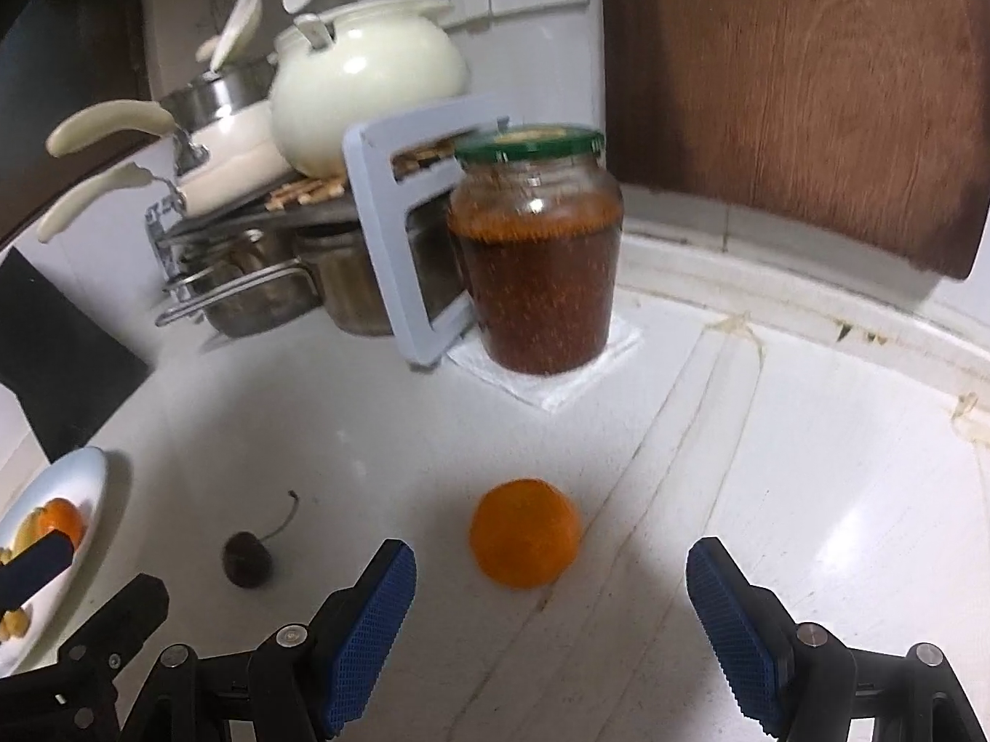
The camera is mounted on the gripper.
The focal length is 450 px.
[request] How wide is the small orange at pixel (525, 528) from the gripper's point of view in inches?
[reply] It's about 1.8 inches across.
